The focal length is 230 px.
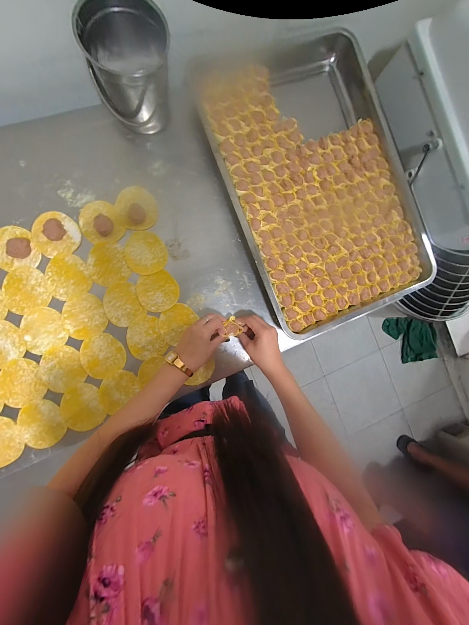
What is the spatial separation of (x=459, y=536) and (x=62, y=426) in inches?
64.57

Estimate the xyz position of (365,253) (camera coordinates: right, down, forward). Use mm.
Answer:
(286, -128, 505)

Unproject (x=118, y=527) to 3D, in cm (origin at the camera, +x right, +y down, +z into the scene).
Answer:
(-8.1, 15.0, 16.1)

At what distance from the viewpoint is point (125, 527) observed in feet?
0.52

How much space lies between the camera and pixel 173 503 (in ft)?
0.56

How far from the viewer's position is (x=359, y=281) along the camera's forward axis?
0.51 meters

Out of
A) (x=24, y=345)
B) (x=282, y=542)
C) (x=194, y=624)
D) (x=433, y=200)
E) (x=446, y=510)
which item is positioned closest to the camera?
(x=194, y=624)

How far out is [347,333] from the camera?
1.39 meters

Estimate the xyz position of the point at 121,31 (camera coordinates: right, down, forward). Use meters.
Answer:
(-0.182, -0.451, 0.371)

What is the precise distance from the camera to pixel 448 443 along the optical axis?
4.433 ft

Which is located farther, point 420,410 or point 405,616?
point 420,410

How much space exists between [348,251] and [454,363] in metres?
1.51

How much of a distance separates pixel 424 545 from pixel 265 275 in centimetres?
155.2

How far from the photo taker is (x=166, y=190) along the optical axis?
473mm

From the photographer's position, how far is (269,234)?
1.566 ft

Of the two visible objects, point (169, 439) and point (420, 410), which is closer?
point (169, 439)

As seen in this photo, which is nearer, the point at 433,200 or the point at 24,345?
the point at 24,345

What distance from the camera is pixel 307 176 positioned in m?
0.50

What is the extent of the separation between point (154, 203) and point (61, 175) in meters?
0.18

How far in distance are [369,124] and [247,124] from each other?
286mm

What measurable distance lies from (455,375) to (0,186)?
215.3 cm

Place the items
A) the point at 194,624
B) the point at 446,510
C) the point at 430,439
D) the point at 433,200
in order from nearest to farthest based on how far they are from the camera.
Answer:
the point at 194,624, the point at 433,200, the point at 446,510, the point at 430,439

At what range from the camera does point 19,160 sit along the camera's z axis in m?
0.43
